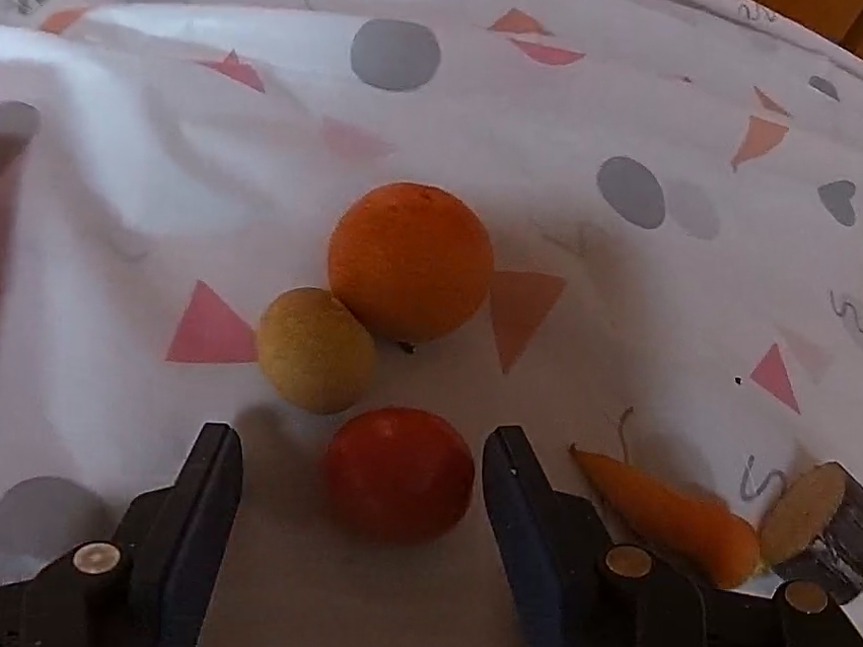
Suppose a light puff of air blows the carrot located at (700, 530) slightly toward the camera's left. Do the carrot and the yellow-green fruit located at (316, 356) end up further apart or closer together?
closer together

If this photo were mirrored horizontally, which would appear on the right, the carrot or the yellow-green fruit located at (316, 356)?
the yellow-green fruit

